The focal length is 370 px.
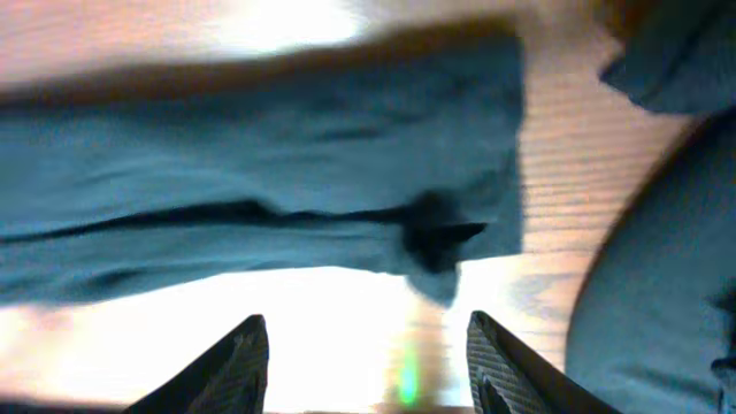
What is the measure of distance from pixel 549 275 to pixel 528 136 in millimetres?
85

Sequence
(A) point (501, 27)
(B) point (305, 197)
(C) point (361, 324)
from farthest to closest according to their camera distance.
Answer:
(C) point (361, 324), (B) point (305, 197), (A) point (501, 27)

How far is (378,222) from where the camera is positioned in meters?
0.171

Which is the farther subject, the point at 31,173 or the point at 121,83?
the point at 31,173

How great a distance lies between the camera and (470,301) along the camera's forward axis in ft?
0.695

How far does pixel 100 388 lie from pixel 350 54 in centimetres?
41.5

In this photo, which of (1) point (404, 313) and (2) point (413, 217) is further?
(1) point (404, 313)

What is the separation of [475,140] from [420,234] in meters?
0.052

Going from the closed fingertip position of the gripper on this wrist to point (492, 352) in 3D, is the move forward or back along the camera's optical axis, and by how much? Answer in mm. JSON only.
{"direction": "back", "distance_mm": 21}

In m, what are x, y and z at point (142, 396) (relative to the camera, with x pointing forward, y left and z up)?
(0.363, 0.219, -0.188)

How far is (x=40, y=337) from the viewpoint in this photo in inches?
11.94

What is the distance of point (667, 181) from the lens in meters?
0.141

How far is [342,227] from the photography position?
17.4 cm

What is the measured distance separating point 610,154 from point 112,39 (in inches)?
7.57

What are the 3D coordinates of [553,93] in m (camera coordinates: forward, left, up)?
(0.131, -0.067, 0.039)

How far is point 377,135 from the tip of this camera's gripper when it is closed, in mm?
79

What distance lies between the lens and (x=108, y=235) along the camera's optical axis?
7.63 inches

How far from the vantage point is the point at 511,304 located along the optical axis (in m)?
0.209

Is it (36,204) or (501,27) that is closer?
(501,27)

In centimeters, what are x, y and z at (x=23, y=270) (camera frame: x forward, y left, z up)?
(22.0, 20.3, -3.9)

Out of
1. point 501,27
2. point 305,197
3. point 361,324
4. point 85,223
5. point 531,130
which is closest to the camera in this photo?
point 501,27

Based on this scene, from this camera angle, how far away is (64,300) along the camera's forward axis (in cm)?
23.6

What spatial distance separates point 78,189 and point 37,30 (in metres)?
0.069

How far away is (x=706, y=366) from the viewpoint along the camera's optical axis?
219 mm

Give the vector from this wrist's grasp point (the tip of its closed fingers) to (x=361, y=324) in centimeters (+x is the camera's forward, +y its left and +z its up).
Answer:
(14.4, 0.2, -4.2)

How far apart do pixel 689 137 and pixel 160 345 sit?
1.134 feet

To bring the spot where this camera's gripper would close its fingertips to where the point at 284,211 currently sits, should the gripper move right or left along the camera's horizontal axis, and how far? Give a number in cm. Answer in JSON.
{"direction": "left", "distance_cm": 3.6}
